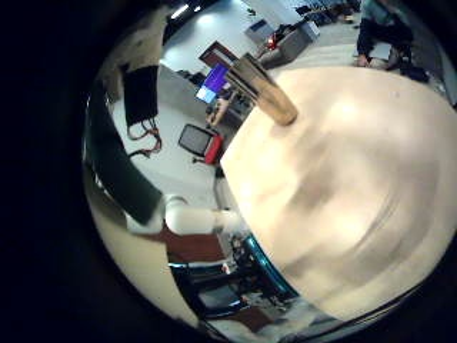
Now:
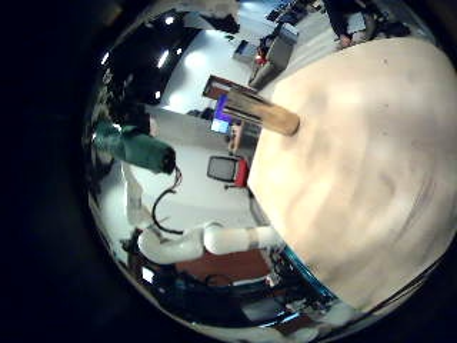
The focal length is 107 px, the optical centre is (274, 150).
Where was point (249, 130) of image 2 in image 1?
[233, 109]
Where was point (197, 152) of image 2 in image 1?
[175, 115]
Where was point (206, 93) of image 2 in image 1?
[203, 57]
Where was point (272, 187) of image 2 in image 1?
[247, 172]
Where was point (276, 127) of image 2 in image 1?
[273, 112]
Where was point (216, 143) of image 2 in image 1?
[196, 111]
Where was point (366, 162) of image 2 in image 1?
[352, 172]
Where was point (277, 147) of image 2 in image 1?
[266, 133]
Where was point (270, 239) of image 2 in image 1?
[235, 226]
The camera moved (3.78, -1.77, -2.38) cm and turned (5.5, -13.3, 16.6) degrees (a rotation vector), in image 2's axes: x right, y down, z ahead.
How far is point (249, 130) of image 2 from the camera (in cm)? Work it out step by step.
Same point in image 1: (233, 109)
Lens distortion: small
Without the rotation = (233, 109) rotated by (-5.5, 13.3, -16.6) degrees = (252, 131)
Disparity in x = 252 - 249 = 3 px, too small to triangulate
Depth ≈ 248.0 cm
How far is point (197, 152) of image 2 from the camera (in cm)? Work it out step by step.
Same point in image 1: (175, 115)
Lens distortion: too large to triangulate
Depth ≈ 209.6 cm
